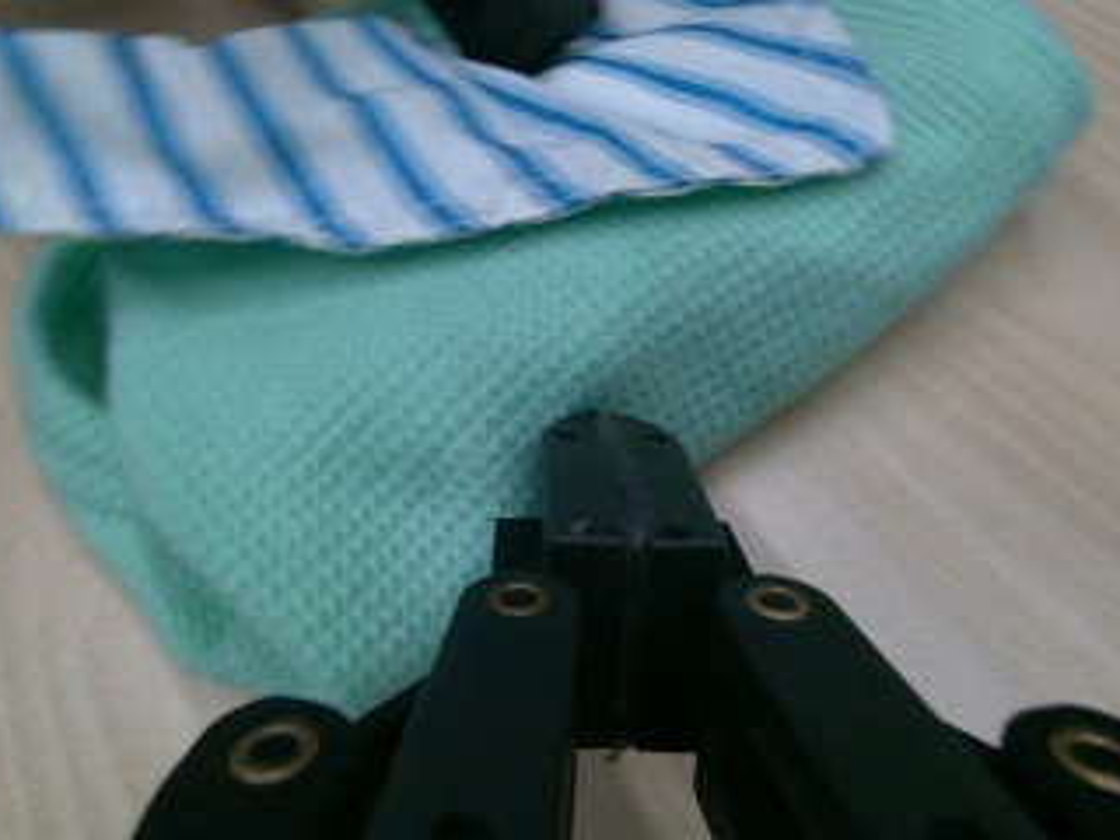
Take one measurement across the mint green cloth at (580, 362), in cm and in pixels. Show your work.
Physical size ~ 15.5 cm
Opposite edges: (76, 519), (985, 237)
Apparent size = sqrt((985 - 76)**2 + (519 - 237)**2) = 952 px
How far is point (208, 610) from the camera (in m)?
0.110
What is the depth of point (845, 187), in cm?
11.2
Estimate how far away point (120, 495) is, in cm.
12.5
